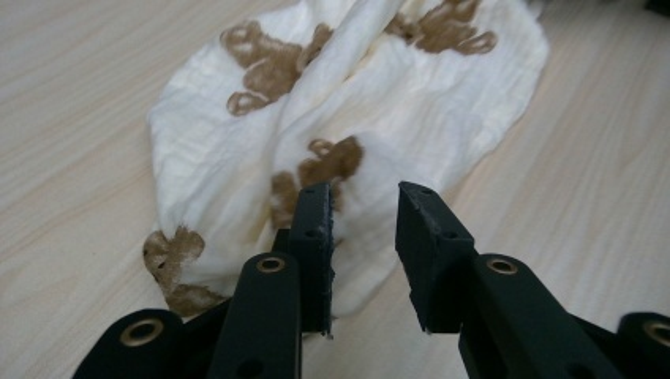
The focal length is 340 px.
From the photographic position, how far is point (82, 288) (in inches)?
5.59

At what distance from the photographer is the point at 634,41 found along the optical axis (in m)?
0.235

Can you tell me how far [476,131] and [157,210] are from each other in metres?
0.170

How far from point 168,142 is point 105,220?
1.79 inches

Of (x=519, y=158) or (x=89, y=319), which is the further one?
(x=519, y=158)

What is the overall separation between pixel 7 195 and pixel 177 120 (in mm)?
86

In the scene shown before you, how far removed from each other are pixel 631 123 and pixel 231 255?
23.1cm

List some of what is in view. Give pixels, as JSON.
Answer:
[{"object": "cloth", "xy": [348, 135]}]

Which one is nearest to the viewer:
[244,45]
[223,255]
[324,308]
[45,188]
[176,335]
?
[176,335]

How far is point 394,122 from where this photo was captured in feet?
0.610

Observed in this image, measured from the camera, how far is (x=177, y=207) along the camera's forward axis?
0.477ft

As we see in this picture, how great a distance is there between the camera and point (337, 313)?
141mm

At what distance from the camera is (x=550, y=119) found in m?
0.198

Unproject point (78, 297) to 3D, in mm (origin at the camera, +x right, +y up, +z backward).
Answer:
(-106, -45, -140)

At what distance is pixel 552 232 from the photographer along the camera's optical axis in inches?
6.38

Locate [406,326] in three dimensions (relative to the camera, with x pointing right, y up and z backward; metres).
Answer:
(0.029, -0.056, -0.140)

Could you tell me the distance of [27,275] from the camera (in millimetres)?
144
